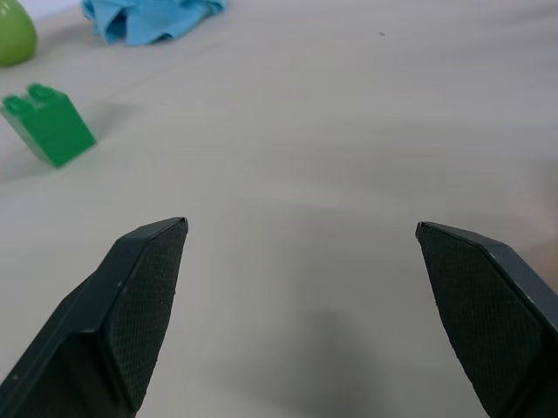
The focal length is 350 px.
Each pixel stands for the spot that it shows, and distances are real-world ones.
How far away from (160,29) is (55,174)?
25.2 cm

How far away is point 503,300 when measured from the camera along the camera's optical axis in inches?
2.59

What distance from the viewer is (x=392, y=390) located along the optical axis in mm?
86

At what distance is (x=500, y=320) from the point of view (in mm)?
66

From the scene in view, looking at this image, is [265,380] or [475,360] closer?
[475,360]

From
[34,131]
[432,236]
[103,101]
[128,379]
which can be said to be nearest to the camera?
[128,379]

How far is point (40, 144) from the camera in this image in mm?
212

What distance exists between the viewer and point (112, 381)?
61mm

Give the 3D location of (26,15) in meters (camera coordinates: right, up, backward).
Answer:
(-0.285, 0.221, -0.384)

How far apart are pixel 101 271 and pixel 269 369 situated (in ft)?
0.192

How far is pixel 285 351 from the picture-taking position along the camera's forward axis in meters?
0.106

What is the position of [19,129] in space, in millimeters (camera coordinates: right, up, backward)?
(-164, 51, -214)

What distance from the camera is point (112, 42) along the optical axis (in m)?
0.414

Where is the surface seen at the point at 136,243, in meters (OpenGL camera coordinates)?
(-0.030, -0.007, -0.073)

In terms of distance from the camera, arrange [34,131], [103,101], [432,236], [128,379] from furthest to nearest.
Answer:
1. [103,101]
2. [34,131]
3. [432,236]
4. [128,379]

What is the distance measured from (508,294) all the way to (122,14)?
466 mm

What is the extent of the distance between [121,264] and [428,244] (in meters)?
0.077

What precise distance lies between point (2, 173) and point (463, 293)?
0.280 metres

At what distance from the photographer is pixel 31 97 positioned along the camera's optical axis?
0.217 meters

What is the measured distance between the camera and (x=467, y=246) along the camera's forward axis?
79 millimetres

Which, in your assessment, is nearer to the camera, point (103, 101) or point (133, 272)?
point (133, 272)

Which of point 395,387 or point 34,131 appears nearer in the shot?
point 395,387
